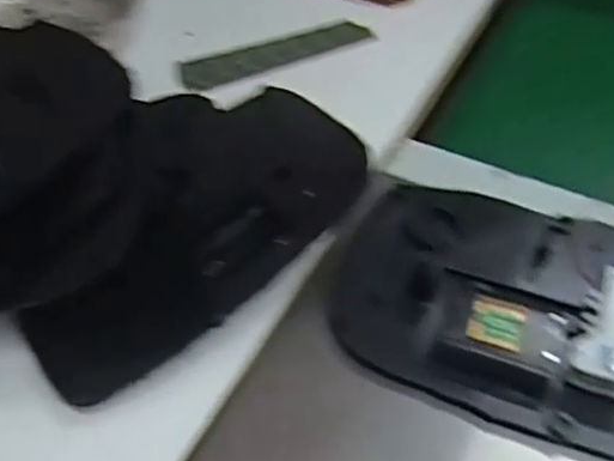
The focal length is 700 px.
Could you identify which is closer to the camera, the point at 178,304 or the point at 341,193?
the point at 178,304

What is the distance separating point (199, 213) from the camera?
42.0 cm

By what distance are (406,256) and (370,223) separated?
1.33 inches

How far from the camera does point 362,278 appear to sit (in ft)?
1.380

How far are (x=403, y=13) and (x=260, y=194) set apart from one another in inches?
10.36

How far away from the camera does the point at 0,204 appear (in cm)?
39.3

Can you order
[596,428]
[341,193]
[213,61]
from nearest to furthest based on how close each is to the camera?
[596,428] < [341,193] < [213,61]

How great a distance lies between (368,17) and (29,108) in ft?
1.050

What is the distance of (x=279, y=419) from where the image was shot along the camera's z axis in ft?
1.233

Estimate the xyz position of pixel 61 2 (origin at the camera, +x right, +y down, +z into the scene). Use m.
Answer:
(-0.233, -0.216, 0.651)

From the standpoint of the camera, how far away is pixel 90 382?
0.386 m

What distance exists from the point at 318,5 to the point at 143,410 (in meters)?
0.406

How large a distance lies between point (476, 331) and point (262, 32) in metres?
0.361

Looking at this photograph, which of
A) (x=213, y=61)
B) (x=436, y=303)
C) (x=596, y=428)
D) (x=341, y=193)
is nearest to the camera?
(x=596, y=428)

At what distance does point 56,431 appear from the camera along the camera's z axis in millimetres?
379

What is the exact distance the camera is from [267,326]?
0.403 meters

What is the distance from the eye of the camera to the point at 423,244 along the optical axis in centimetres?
42.8

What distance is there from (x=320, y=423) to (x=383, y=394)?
3.7cm

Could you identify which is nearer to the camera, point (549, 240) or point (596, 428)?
point (596, 428)

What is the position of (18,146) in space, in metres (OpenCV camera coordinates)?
(-0.168, -0.049, 0.400)

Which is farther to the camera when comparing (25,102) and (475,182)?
(475,182)

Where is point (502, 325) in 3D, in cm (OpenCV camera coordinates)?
(10.2, 4.9, 37.5)

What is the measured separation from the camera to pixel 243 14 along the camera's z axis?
63.0 cm
